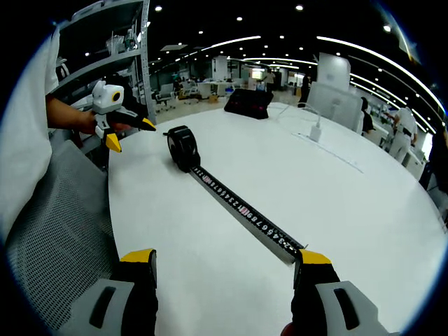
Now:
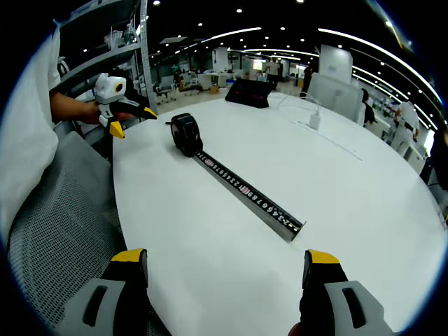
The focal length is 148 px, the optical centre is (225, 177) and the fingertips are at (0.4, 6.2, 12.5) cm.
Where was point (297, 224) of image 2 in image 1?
[298, 247]
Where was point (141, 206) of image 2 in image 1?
[135, 223]
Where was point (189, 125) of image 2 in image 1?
[186, 139]
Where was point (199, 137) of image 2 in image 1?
[196, 152]
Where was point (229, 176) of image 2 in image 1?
[227, 195]
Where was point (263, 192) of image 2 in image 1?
[263, 213]
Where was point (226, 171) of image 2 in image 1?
[224, 190]
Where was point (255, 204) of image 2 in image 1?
[255, 225]
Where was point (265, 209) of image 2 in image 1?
[265, 231]
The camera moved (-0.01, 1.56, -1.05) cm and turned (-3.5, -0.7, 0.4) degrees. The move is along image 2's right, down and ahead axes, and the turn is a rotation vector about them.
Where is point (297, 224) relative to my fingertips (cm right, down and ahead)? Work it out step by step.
Same point in image 1: (298, 247)
Lens distortion: too large to triangulate
Estimated depth ≈ 17.1 cm
Right of the camera ≈ 9.4 cm
Down from the camera ≈ 6.1 cm
Offset = (right, down, depth) - fingertips = (9.4, 6.1, 17.1) - (0.4, 6.2, 12.5) = (9.0, -0.1, 4.6) cm
Between the fingers? no
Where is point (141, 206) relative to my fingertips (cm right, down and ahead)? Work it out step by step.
Same point in image 1: (135, 223)
Lens distortion: too large to triangulate
Estimated depth ≈ 21.6 cm
Right of the camera ≈ -14.1 cm
Down from the camera ≈ 4.9 cm
Offset = (right, down, depth) - fingertips = (-14.1, 4.9, 21.6) - (0.4, 6.2, 12.5) = (-14.5, -1.3, 9.1) cm
Between the fingers? no
